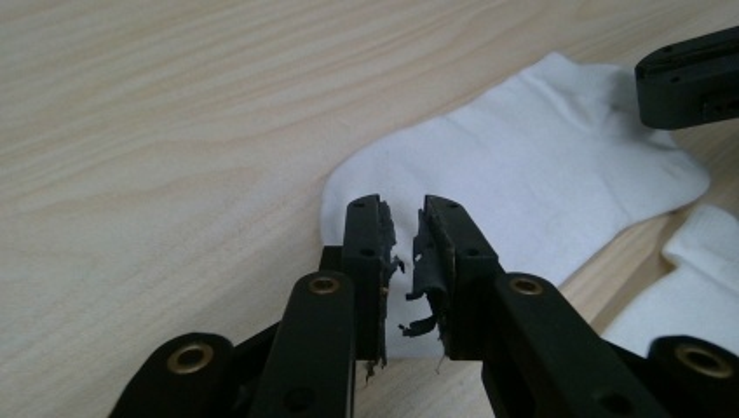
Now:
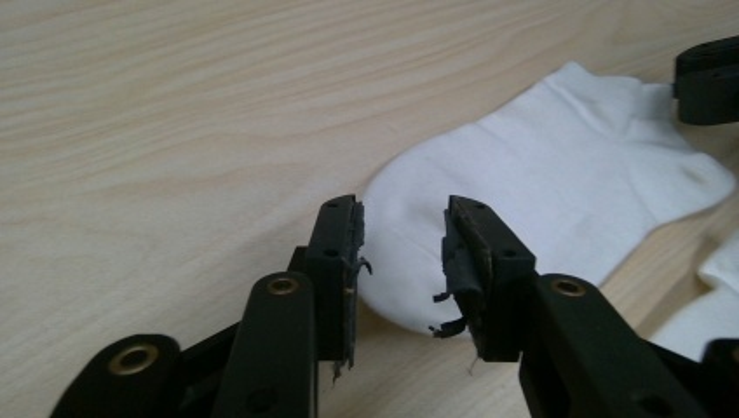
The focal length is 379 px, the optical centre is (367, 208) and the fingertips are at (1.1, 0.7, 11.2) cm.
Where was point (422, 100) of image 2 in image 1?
[378, 93]
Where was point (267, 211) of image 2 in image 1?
[213, 220]
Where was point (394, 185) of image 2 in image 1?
[352, 183]
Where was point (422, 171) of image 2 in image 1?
[382, 168]
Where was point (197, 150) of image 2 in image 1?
[139, 161]
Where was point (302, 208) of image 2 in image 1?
[250, 213]
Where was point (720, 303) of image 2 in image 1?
[681, 283]
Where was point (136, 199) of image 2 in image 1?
[75, 217]
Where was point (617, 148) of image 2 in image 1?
[594, 143]
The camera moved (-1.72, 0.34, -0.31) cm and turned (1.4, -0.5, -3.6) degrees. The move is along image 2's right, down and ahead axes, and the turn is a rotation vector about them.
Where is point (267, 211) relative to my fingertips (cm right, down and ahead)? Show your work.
In image 1: (213, 220)
Lens distortion: small
Without the rotation = (213, 220) rotated by (-1.4, 0.5, 3.6) degrees = (216, 220)
Disparity in x = 216 - 267 = -51 px
Pixels from centre = 216 - 367 = -151 px
Depth = (focal length * move right - pixels from centre * move ahead) / disparity = (379 * (-1.72) - (-151) * (-0.31)) / (-51) = (-651.88 - 46.81) / (-51) = -698.69 / (-51) = 13.7 cm
Right of the camera = (x - centre x) * depth / focal length = (267 - 367) * 13.7 / 379 = -3.6 cm
Down from the camera = (y - centre y) * depth / focal length = (211 - 208) * 13.7 / 379 = 0.1 cm
From the fingertips = (right, down, depth) - fingertips = (-3.6, 0.1, 13.7) - (1.1, 0.7, 11.2) = (-4.7, -0.6, 2.5) cm
Between the fingers? no
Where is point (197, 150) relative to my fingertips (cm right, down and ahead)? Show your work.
In image 1: (139, 161)
Lens distortion: small
Without the rotation = (139, 161) rotated by (-1.4, 0.5, 3.6) degrees = (147, 157)
Disparity in x = 147 - 197 = -50 px
Pixels from centre = 147 - 367 = -220 px
Depth = (focal length * move right - pixels from centre * move ahead) / disparity = (379 * (-1.72) - (-220) * (-0.31)) / (-50) = (-651.88 - 68.2) / (-50) = -720.08 / (-50) = 14.4 cm
Right of the camera = (x - centre x) * depth / focal length = (197 - 367) * 14.4 / 379 = -6.5 cm
Down from the camera = (y - centre y) * depth / focal length = (150 - 208) * 14.4 / 379 = -2.2 cm
From the fingertips = (right, down, depth) - fingertips = (-6.5, -2.2, 14.4) - (1.1, 0.7, 11.2) = (-7.6, -2.9, 3.2) cm
Between the fingers? no
